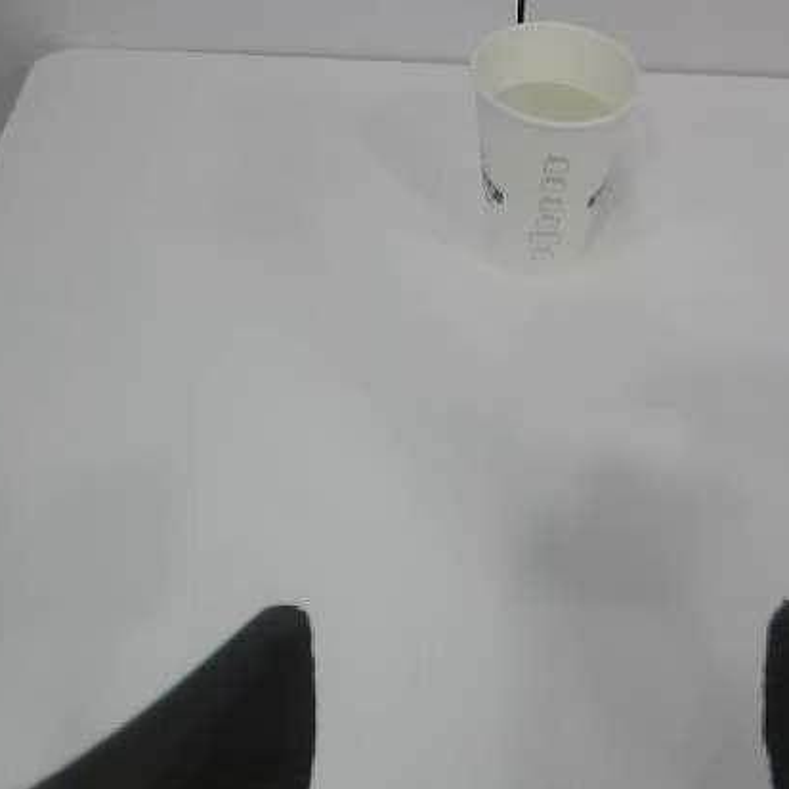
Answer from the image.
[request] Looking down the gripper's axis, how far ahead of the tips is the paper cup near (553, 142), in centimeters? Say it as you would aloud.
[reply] thirty centimetres
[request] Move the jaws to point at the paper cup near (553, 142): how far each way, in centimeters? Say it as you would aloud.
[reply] right by one centimetre; up by five centimetres
